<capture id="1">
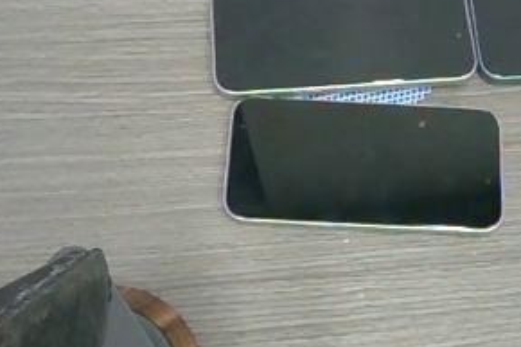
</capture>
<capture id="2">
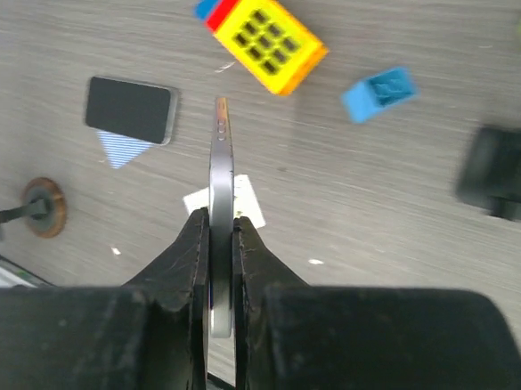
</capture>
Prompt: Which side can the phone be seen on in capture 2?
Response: left

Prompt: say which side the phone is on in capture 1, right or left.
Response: right

